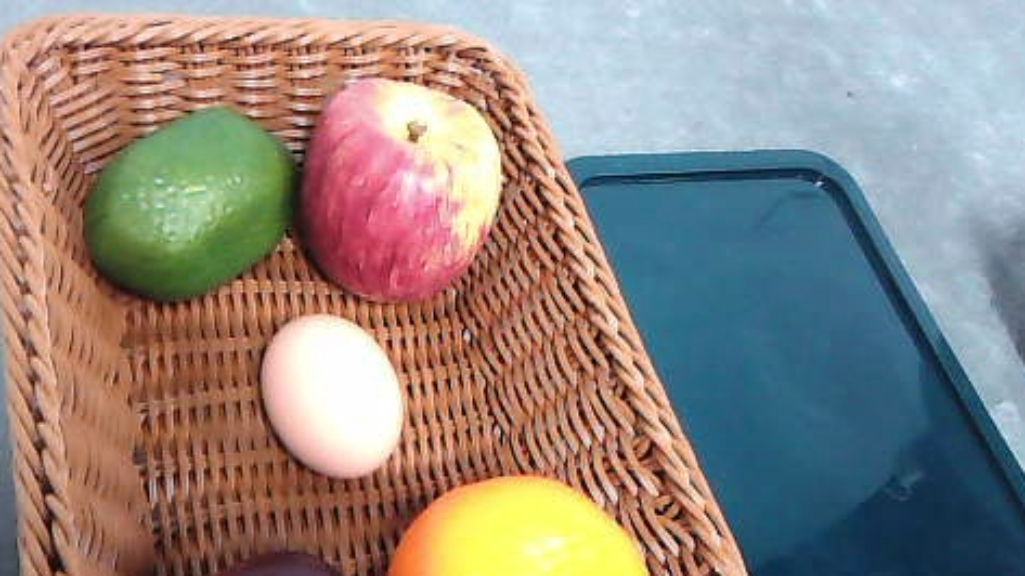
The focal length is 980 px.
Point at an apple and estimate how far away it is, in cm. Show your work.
Location: (401, 161)
Edge pixels: (363, 295), (431, 92)
Size in the image = sqrt((431 - 363)^2 + (295 - 92)^2) = 214 px
Actual size: about 7.5 cm
Distance = focal length * actual size / size in the image = 980 * 7.5 / 214 = 34.3 cm
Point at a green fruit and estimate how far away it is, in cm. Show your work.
Location: (191, 204)
Edge pixels: (93, 260), (286, 153)
Size in the image = sqrt((286 - 93)^2 + (260 - 153)^2) = 221 px
Actual size: about 7.6 cm
Distance = focal length * actual size / size in the image = 980 * 7.6 / 221 = 33.7 cm
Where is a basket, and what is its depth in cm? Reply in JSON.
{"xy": [157, 479], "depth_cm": 32.2}
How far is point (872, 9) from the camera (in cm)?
58.8
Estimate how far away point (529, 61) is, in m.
0.494
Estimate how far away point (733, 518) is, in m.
0.375
